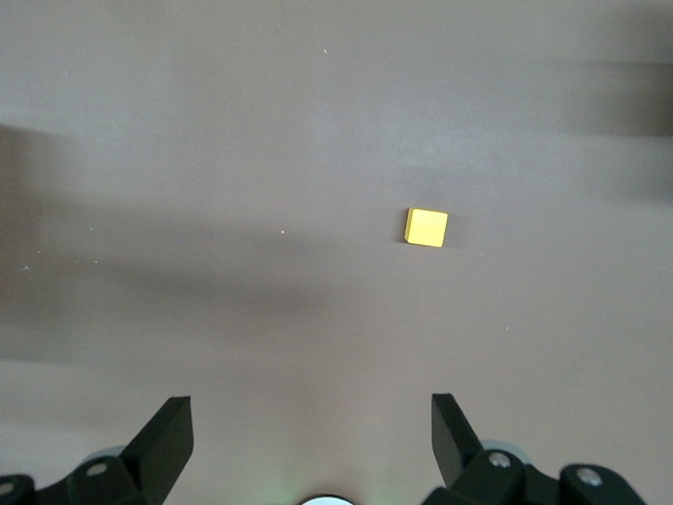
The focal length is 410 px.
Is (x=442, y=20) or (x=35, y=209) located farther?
(x=35, y=209)

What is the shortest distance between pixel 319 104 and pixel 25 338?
0.639 metres

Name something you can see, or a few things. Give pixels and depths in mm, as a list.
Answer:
- block [428, 226]: 586 mm

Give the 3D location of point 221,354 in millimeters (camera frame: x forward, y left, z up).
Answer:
(685, 198, -168)

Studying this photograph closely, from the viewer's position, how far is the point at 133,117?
2.052 feet

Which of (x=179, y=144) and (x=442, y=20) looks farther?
(x=179, y=144)

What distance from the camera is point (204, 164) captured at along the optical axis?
63.3cm

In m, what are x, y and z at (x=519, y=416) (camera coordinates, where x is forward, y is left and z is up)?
(0.678, -0.304, -0.272)

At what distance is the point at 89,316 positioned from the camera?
0.685m

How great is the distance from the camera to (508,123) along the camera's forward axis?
60.1cm

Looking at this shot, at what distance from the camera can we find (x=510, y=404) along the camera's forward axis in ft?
2.216

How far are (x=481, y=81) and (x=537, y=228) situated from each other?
0.238 metres

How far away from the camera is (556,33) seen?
0.577 metres

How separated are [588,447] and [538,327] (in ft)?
0.769

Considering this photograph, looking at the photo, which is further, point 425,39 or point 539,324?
point 539,324

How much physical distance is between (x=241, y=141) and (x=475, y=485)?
604mm

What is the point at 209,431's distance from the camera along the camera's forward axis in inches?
28.01

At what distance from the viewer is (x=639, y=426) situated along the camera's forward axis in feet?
2.202
